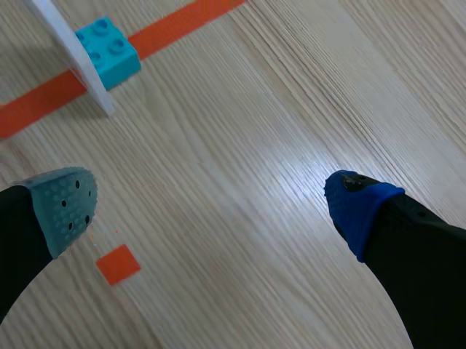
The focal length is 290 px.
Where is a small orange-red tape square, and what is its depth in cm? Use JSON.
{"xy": [119, 265], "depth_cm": 18.2}
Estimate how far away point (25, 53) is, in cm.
19.8
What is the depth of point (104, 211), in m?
0.19
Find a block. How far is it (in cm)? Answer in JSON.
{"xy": [113, 57], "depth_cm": 18.4}
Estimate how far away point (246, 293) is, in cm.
18.8
